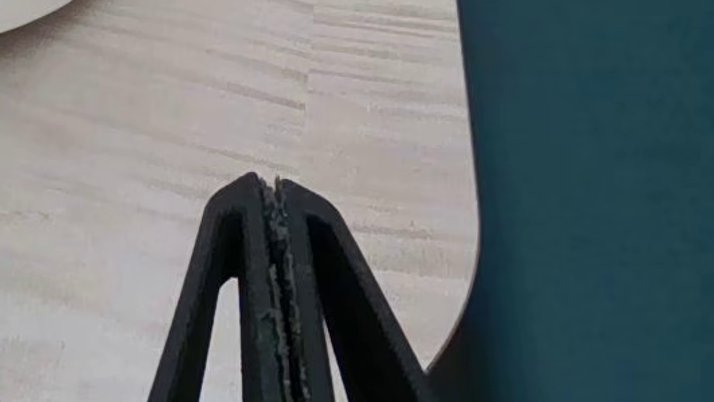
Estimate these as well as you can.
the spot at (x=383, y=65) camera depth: 399 mm
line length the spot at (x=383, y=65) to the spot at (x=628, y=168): 494 mm
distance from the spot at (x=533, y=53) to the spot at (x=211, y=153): 652 mm
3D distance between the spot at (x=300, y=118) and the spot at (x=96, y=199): 96 mm
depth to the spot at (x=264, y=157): 339 mm
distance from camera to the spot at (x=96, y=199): 302 mm
